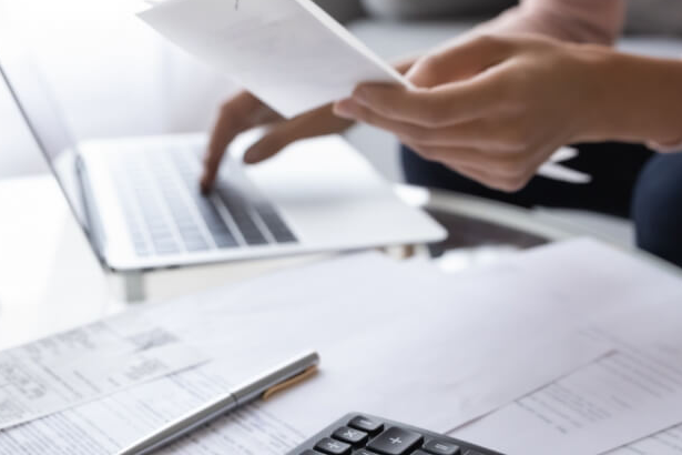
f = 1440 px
[request] Say the depth of the paper on desk at (390, 339).
[reply] 80.1 cm.
[request] Tell me: the pen at (220, 407) or the laptop keyboard, which is nearer the camera?
[reply] The pen.
